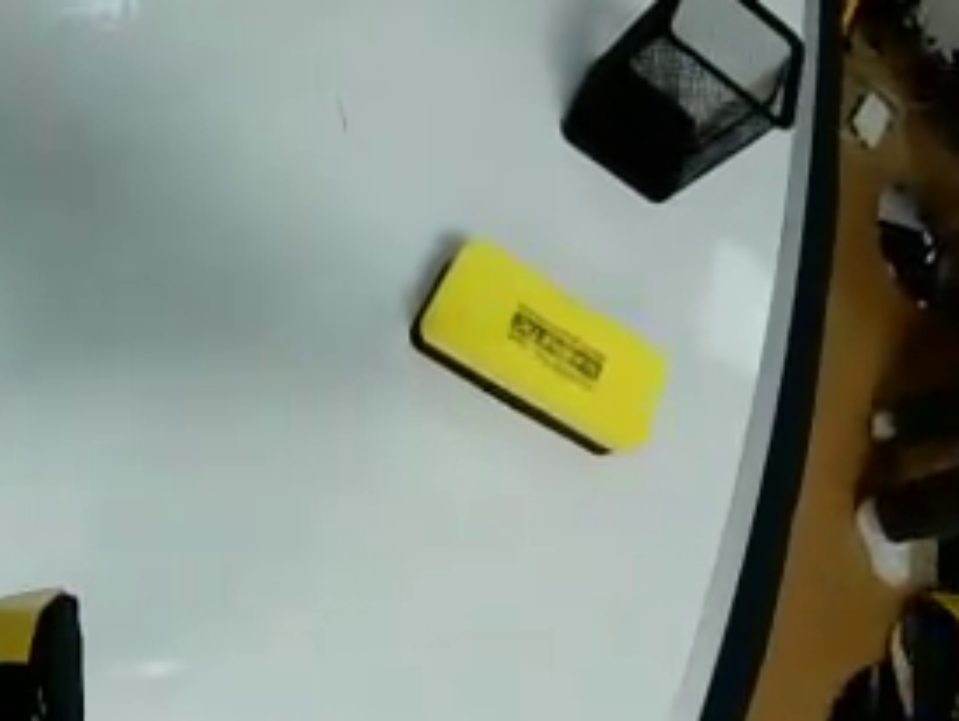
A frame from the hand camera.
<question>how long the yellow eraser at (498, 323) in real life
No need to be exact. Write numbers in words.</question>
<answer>Eleven centimetres.</answer>
